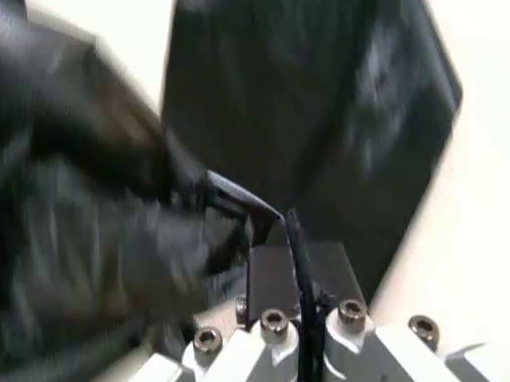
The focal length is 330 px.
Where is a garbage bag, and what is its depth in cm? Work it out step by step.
Position in the image: (316, 96)
Endpoints: (172, 36), (436, 164)
Span in the image = √((436 - 172)² + (164 - 36)²) = 293 px
True span ≈ 30.1 cm
Distance = focal length · true span / span in the image = 330 · 30.1 / 293 = 33.9 cm
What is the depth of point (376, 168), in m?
0.301
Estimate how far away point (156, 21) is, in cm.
45.4
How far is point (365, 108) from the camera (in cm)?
29.6
